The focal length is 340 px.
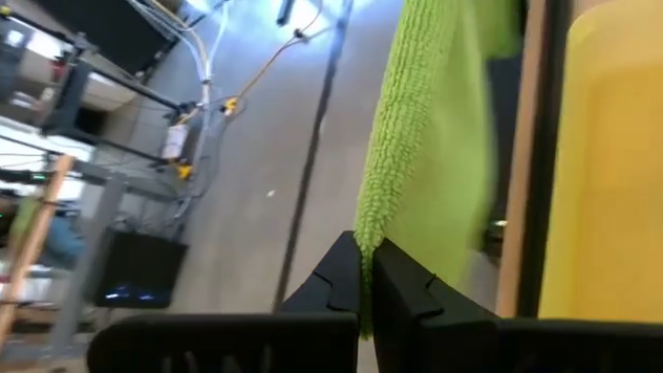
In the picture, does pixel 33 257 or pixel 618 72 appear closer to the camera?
pixel 618 72

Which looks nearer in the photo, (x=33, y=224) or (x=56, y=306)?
(x=33, y=224)

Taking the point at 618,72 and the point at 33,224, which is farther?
the point at 33,224

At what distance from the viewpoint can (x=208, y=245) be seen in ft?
8.041

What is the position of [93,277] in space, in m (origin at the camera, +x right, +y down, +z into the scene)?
(-1.612, 0.616, 2.284)

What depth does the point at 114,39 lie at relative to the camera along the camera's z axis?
4.271 metres

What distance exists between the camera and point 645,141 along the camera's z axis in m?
0.255

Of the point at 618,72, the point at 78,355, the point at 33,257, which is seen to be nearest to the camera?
the point at 618,72

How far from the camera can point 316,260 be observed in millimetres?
1717

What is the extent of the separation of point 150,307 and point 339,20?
244.2cm

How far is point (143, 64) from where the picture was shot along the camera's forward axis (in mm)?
4565

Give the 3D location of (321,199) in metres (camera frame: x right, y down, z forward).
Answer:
(-0.053, 0.071, 1.827)

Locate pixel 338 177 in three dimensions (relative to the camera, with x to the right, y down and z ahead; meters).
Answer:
(0.036, -0.046, 1.794)

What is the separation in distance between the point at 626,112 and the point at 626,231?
97mm

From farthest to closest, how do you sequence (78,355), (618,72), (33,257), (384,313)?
(78,355) → (33,257) → (618,72) → (384,313)

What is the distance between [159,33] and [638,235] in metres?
5.138

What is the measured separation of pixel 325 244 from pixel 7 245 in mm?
2101

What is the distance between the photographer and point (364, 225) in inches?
3.76

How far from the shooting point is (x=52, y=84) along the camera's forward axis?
2.472 m

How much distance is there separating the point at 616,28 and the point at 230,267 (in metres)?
2.200

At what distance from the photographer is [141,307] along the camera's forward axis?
2441 millimetres

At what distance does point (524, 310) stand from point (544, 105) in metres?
0.178

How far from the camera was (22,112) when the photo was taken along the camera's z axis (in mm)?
2470
